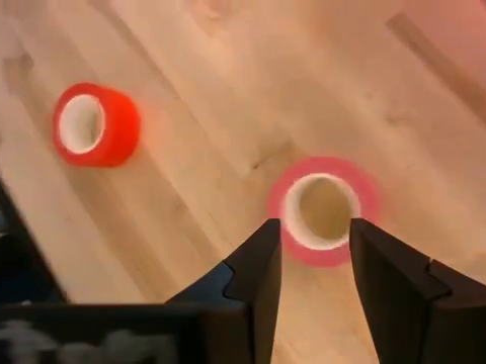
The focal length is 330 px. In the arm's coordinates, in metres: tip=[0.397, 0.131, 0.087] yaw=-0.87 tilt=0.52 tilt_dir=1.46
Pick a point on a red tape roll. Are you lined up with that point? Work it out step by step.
Red tape roll: pixel (318, 211)
Spot straight below the gripper: (365, 214)
Offset right in the picture ≈ -0.029 m
Offset up in the picture ≈ 0.001 m
Picture right, in the arm's axes = (cos(yaw), sin(yaw)) = (cos(-0.87), sin(-0.87)) = (0.645, -0.764)
Picture up, in the arm's axes = (-sin(yaw), cos(yaw)) = (0.764, 0.645)
Move = offset right × picture right + offset up × picture up = -0.029 × (0.645, -0.764) + 0.001 × (0.764, 0.645) = (-0.018, 0.023) m
Target = tip + move = (0.397, 0.131) + (-0.018, 0.023) = (0.379, 0.154) m
Length of the move = √((-0.018)² + 0.023²) = 0.029 m
Lined up (within 0.02 m)? 0.029 ≥ 0.02, so no
